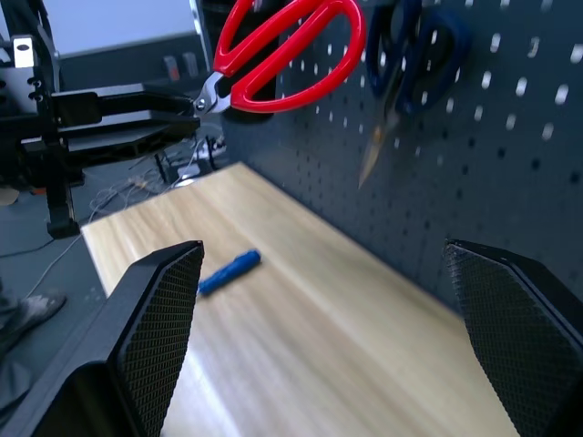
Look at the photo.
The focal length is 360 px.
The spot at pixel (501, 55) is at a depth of 22.6 cm.
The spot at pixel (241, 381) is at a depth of 33.4 cm.
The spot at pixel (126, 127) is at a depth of 18.5 cm.
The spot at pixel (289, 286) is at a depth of 42.5 cm.
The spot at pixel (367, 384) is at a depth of 31.9 cm.
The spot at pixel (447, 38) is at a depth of 23.9 cm.
